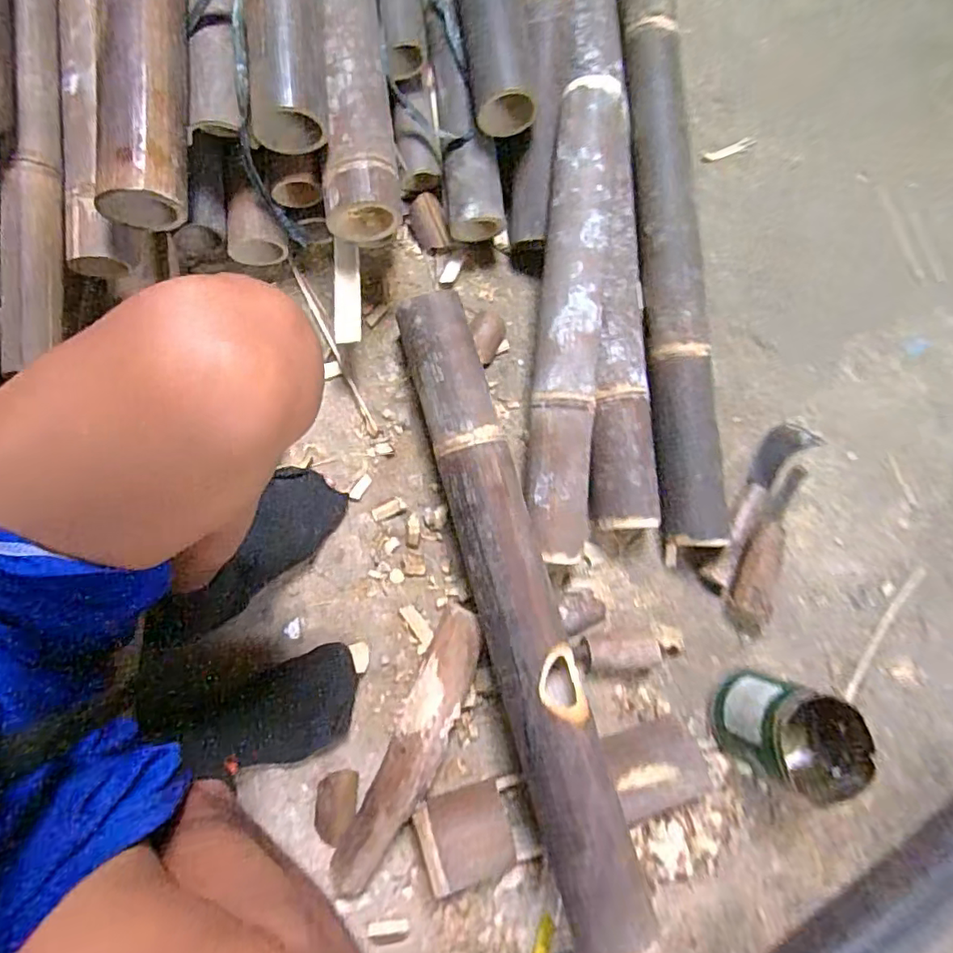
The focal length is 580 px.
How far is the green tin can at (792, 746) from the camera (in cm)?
61.0
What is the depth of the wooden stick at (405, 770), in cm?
61.9
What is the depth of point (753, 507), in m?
0.681
